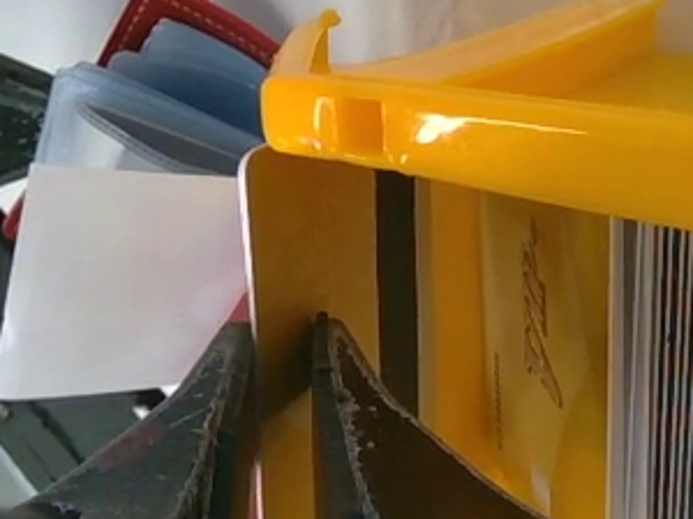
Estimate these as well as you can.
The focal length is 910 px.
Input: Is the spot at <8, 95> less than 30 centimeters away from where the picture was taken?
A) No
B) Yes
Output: B) Yes
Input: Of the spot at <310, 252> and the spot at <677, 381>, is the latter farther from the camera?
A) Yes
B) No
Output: A) Yes
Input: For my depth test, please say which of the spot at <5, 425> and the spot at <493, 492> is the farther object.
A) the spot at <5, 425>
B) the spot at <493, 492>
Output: A) the spot at <5, 425>
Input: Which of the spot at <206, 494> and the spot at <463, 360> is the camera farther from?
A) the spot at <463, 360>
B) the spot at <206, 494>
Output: A) the spot at <463, 360>
